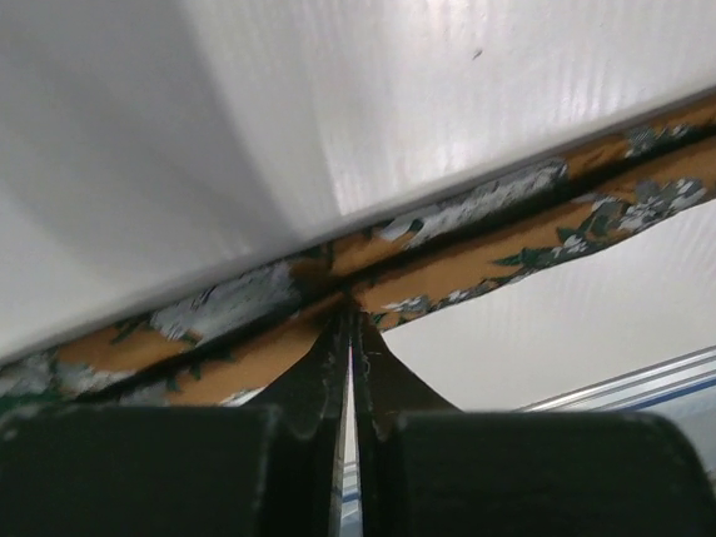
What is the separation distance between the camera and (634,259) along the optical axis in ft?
0.591

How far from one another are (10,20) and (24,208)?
0.041 m

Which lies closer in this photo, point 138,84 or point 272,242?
point 138,84

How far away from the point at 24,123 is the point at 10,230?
2.9 centimetres

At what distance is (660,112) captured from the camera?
4.93 inches

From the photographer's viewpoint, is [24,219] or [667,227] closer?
[24,219]

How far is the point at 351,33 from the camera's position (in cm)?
9.1

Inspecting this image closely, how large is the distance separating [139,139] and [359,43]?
4.9 centimetres

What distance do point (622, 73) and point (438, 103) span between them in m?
0.046

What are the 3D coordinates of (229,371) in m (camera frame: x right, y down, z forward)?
(-0.039, 0.032, 0.147)

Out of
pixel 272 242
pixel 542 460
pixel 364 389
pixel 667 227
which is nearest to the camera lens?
pixel 542 460

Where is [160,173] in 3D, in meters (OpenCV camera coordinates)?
(-0.043, -0.021, 0.104)

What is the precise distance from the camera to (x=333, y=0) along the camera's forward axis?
0.086 metres

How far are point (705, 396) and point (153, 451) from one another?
16.43 inches

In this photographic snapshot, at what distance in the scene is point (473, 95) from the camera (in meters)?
0.108

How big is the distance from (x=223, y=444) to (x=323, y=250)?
10.2 centimetres

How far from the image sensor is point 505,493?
2.9 cm

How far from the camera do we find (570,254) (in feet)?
0.467

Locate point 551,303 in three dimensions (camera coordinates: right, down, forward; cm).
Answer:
(7.5, 1.4, 18.8)

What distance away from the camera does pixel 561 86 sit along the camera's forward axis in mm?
112

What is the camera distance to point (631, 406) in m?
0.322

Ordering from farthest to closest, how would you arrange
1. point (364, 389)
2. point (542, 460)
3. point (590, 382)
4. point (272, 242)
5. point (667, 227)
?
1. point (590, 382)
2. point (667, 227)
3. point (272, 242)
4. point (364, 389)
5. point (542, 460)

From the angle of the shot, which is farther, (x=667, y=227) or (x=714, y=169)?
(x=667, y=227)
